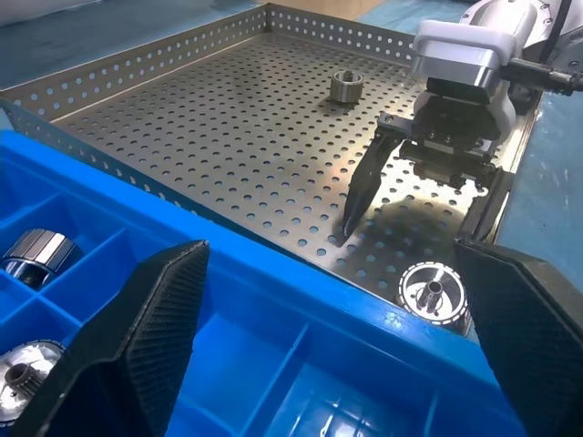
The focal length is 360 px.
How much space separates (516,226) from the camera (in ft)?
0.830

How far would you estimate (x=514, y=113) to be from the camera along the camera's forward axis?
0.217 meters

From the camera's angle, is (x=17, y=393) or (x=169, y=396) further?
(x=17, y=393)

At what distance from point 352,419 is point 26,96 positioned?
38.8cm

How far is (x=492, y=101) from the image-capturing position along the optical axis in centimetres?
19.8

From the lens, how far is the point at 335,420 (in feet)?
0.511

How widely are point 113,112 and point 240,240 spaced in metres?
0.297

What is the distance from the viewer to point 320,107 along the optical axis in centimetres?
38.7

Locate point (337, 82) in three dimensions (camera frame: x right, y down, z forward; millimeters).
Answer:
(50, -151, 382)

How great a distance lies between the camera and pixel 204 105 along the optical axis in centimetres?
39.3

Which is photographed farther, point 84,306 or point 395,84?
point 395,84

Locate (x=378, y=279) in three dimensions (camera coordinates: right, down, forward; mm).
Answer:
(54, 35, 221)

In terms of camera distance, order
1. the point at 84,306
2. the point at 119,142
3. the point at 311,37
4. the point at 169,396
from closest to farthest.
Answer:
the point at 169,396, the point at 84,306, the point at 119,142, the point at 311,37

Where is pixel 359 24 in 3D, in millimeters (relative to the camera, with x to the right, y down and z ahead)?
(95, -277, 491)

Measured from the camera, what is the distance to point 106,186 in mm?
190

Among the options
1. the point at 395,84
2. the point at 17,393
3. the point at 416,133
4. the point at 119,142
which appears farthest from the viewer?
the point at 395,84

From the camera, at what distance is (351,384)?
16.5cm

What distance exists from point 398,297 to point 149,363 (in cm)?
16.8

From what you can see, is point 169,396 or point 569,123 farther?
point 569,123

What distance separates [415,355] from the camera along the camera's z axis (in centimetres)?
13.2

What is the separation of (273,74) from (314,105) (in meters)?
0.095

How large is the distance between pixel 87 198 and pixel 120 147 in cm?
15.1

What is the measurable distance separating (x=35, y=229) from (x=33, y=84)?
220 millimetres
